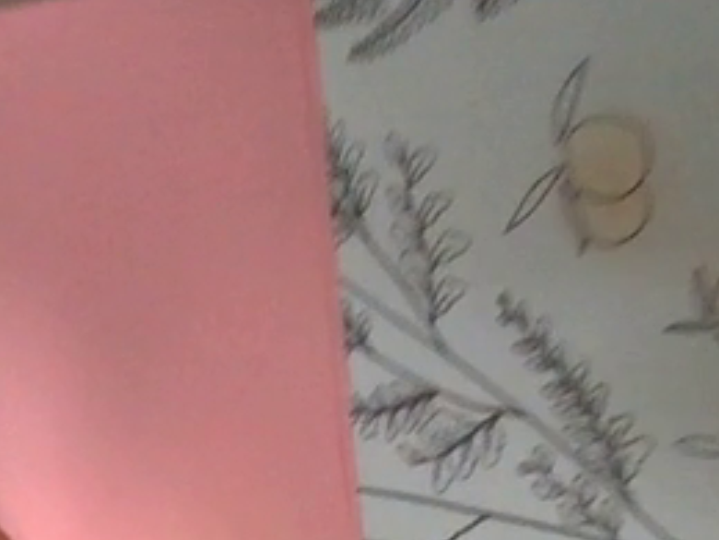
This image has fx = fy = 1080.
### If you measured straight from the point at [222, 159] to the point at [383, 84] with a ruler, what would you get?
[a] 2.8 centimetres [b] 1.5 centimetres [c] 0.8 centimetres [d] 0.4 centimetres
[a] 2.8 centimetres

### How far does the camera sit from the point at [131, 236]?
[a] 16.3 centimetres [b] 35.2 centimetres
[a] 16.3 centimetres

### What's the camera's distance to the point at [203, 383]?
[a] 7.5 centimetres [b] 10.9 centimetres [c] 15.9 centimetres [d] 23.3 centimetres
[c] 15.9 centimetres

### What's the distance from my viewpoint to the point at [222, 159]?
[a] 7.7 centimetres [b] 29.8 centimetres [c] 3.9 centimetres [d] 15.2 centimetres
[d] 15.2 centimetres

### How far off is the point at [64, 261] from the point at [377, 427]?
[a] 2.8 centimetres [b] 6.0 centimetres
[b] 6.0 centimetres

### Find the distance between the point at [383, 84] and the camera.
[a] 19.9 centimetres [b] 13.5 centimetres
[b] 13.5 centimetres

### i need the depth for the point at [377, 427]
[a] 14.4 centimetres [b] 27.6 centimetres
[a] 14.4 centimetres

